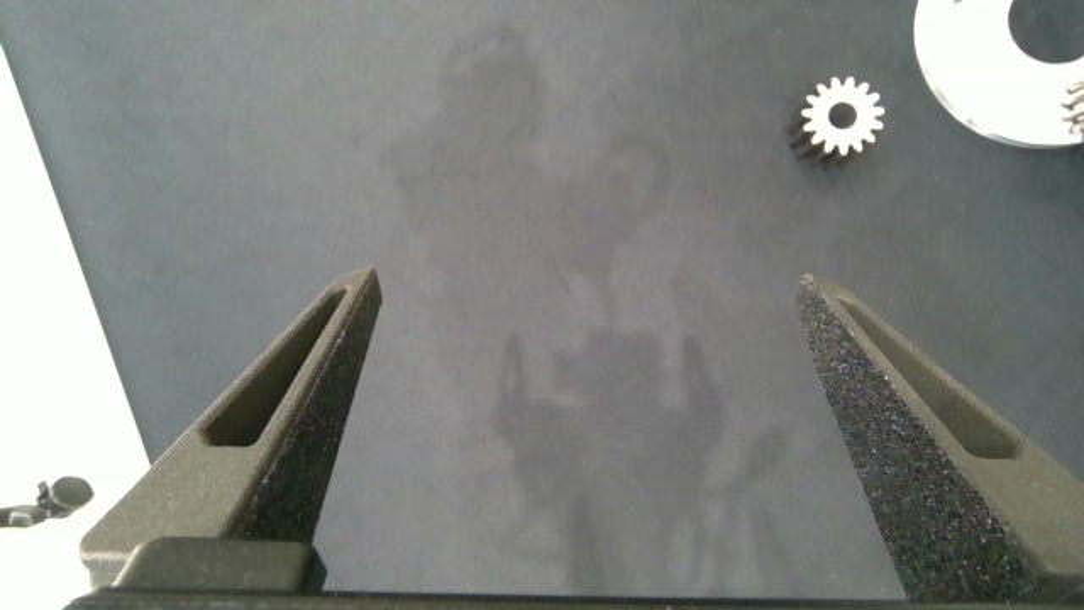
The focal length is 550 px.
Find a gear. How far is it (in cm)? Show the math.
Pixel: (837, 126)
Opposite edges: (822, 160), (857, 85)
Apparent span = √((857 - 822)² + (160 - 85)²) = 83 px
Real span ≈ 4.2 cm
Depth = focal length × real span / apparent span = 550 × 4.2 / 83 = 27.8 cm
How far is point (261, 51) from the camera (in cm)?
34.9
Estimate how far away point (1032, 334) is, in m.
0.305
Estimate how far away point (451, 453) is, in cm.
33.7
